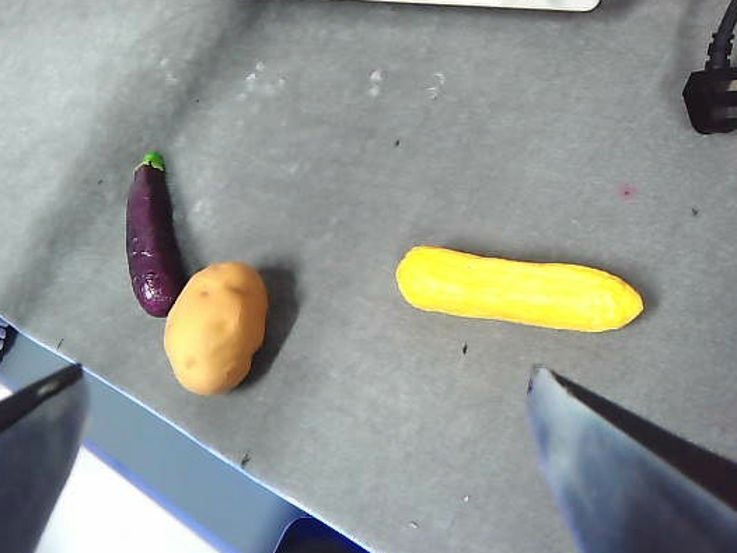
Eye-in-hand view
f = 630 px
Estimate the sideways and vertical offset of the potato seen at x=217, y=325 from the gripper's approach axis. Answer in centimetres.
6.0 to the left, 11.7 down
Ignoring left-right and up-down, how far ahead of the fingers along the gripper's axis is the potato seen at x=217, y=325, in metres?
0.252
